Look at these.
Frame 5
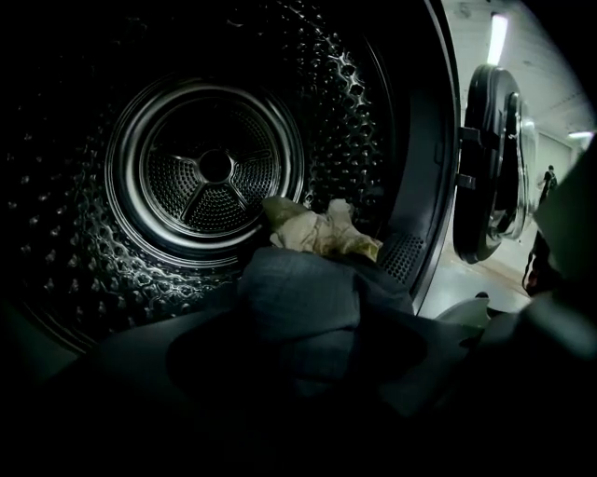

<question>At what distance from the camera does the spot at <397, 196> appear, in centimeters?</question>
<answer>19.9 centimetres</answer>
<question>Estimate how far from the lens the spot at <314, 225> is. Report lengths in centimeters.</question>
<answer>26.6 centimetres</answer>
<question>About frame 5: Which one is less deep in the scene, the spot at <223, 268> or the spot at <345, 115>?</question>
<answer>the spot at <345, 115></answer>
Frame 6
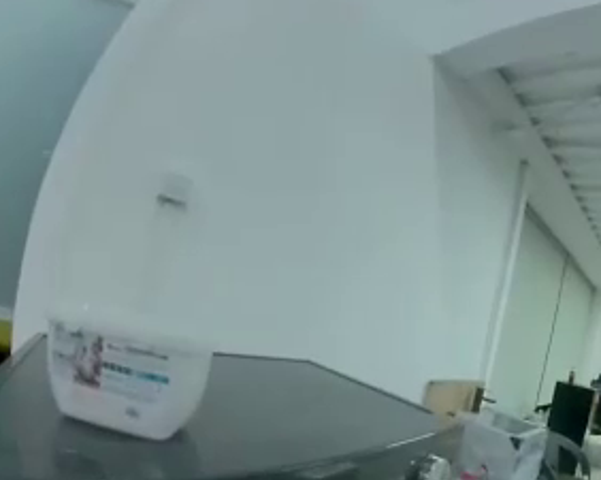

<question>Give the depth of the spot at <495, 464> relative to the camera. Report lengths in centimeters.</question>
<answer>112.2 centimetres</answer>
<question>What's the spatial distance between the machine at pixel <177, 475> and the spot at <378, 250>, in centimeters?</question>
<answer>126.8 centimetres</answer>
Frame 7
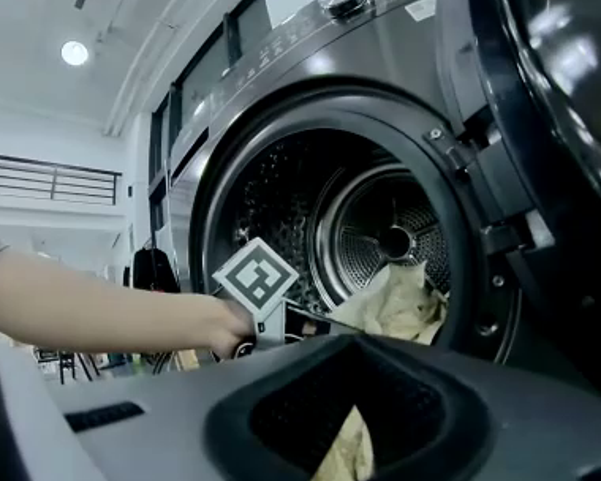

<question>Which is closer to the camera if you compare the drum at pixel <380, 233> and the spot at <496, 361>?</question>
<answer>the spot at <496, 361></answer>
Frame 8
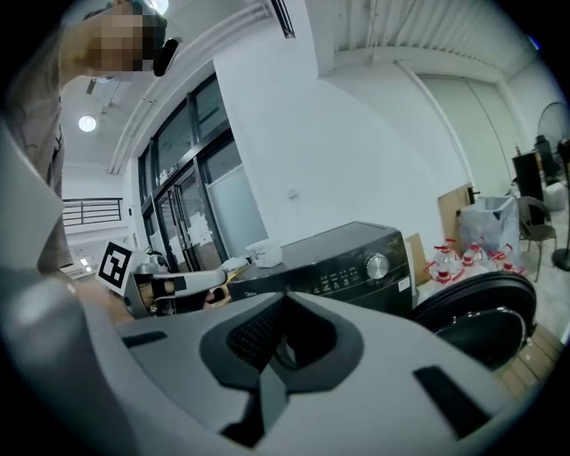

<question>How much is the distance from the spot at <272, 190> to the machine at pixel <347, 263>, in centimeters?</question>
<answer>109.5 centimetres</answer>
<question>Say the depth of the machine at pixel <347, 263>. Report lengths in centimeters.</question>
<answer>32.3 centimetres</answer>
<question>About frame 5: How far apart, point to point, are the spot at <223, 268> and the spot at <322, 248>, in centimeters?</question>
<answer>32.9 centimetres</answer>
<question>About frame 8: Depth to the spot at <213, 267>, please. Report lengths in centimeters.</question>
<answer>207.4 centimetres</answer>
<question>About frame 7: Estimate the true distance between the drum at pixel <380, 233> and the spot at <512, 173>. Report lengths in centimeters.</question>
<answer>61.1 centimetres</answer>
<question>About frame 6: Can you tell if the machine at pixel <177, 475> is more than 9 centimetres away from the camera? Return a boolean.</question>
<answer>true</answer>
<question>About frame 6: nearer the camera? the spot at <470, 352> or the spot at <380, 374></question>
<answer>the spot at <380, 374></answer>
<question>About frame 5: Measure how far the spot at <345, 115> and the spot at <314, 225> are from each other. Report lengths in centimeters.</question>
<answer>29.8 centimetres</answer>
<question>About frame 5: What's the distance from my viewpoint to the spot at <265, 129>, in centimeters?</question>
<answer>38.0 centimetres</answer>
